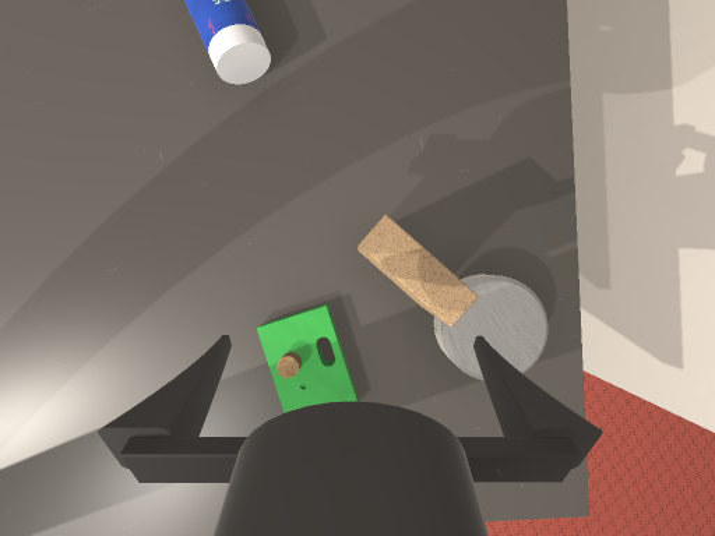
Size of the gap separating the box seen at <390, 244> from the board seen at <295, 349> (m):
0.053
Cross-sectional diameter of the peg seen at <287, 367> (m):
0.018
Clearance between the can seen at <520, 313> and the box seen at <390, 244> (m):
0.006
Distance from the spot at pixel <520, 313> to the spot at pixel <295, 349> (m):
0.185
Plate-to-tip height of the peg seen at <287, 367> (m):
0.013
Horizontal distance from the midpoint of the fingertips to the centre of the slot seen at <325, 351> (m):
0.048
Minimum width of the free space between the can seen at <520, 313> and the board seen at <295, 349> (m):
0.082
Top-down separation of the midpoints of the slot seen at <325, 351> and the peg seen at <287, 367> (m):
0.031
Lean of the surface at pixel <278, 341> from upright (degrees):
90
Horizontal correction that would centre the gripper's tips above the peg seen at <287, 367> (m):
0.073
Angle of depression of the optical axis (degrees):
89
